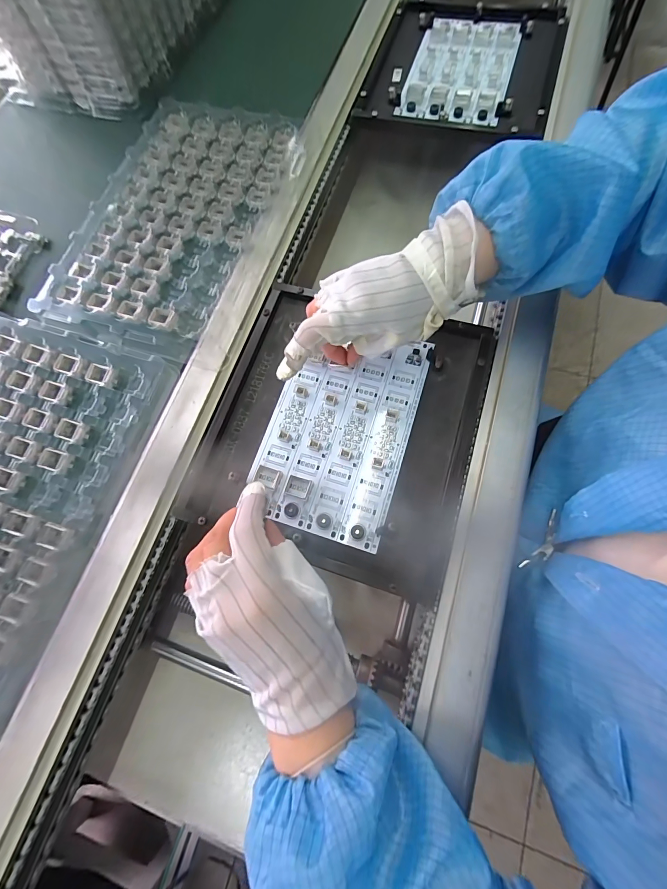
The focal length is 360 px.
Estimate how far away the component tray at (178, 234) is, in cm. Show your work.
Edge pixels: (30, 309), (294, 126)
Real size ≈ 36.2 cm
Size in the image = √((294 − 30)² + (309 − 126)²) = 321 px
Depth = focal length × real size / size in the image = 360 × 36.2 / 321 = 40.6 cm
